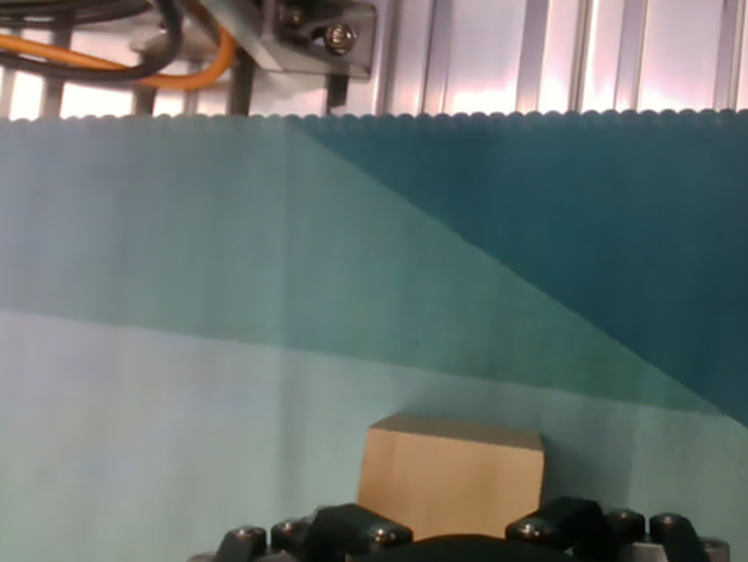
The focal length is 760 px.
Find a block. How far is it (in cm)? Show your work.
Location: (451, 473)
Edge pixels: (363, 469), (541, 495)
Span in the image = √((541 - 363)² + (495 - 469)²) = 180 px
Actual span ≈ 5.9 cm
Depth = focal length × actual span / span in the image = 760 × 5.9 / 180 = 24.9 cm
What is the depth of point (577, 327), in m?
0.308
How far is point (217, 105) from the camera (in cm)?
32.2
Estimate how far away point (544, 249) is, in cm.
31.1
